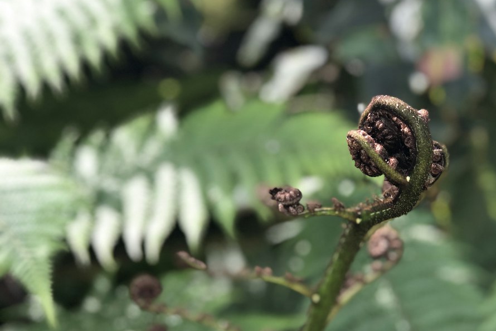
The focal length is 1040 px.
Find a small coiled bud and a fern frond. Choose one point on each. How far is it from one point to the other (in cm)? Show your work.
Small coiled bud: pixel (438, 163), depth ≈ 36.1 cm
Fern frond: pixel (195, 172), depth ≈ 68.9 cm
Gap in the image plane ≈ 11.1 cm
Depth gap = 68.9 - 36.1 = 32.8 cm
Distance = √(gap in the image plane² + depth gap²) = √(11.1² + 32.8²) = 34.6 cm
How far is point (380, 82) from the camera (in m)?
0.837
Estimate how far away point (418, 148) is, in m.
0.343
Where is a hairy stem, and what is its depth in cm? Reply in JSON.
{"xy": [311, 325], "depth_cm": 44.1}
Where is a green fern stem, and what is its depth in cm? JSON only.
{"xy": [349, 250], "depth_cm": 40.2}
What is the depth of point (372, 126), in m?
0.351
